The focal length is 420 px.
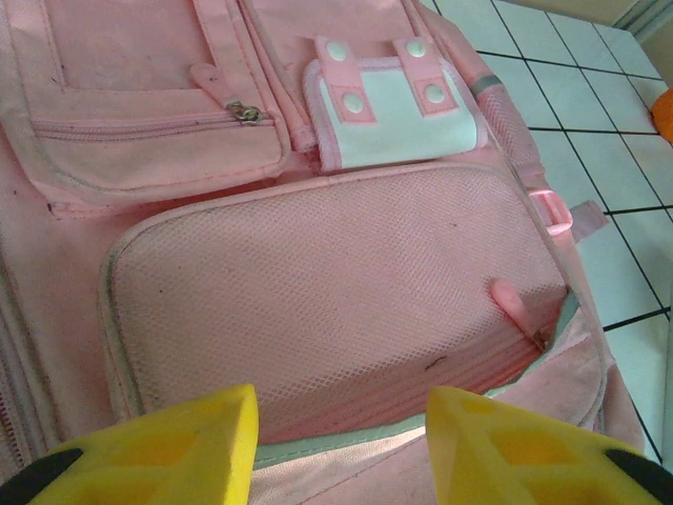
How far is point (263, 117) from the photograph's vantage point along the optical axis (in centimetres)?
19.5

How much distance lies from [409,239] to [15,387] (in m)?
0.157

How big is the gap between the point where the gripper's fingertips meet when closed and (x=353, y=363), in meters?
0.064

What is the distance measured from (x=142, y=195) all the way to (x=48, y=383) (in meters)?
0.071

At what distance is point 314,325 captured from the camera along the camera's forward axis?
0.157m

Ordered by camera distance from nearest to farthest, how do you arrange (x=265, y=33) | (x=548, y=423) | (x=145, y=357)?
(x=548, y=423) < (x=145, y=357) < (x=265, y=33)

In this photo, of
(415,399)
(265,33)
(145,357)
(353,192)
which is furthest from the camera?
(265,33)

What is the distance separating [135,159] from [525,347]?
18.9 centimetres

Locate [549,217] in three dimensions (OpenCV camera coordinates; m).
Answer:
(0.144, -0.025, 0.277)

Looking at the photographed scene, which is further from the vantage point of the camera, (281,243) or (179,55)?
(179,55)

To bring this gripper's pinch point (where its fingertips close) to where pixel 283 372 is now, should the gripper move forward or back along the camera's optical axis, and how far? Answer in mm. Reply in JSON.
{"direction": "forward", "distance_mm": 51}

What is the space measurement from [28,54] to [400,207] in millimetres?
166

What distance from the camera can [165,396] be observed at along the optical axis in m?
0.128

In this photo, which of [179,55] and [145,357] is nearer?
[145,357]

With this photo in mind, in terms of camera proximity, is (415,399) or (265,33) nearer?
(415,399)

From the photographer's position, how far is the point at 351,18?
10.08 inches

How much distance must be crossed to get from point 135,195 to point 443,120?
17.9cm

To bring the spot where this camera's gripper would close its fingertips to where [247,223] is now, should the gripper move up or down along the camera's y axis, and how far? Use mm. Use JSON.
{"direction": "up", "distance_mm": 46}

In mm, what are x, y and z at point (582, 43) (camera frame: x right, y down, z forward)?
(329, -280, 546)

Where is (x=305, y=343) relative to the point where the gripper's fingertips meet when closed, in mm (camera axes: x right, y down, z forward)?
(-12, -2, 59)

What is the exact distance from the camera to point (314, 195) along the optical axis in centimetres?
17.8

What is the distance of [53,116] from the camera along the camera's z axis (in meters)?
0.156

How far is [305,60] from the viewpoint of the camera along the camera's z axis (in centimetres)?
22.3

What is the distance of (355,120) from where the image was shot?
0.724 feet

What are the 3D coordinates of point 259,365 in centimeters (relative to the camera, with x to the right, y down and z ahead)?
(-2.6, 3.8, 14.3)

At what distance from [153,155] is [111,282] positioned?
2.21 inches

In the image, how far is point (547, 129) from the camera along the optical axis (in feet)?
1.389
